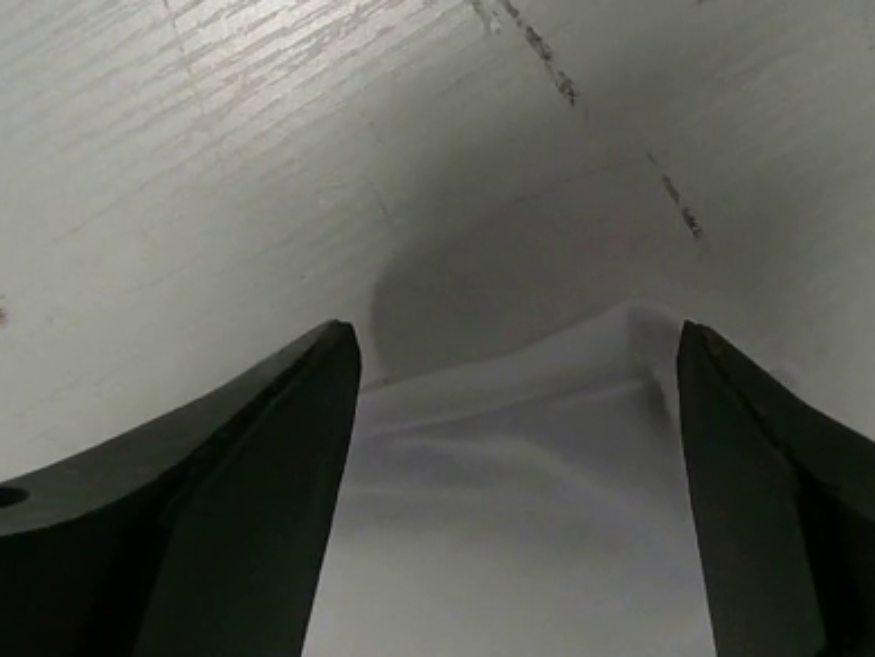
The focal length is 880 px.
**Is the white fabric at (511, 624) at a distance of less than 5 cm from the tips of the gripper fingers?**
nope

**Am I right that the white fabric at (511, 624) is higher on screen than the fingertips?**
nope

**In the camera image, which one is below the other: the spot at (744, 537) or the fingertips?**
the spot at (744, 537)

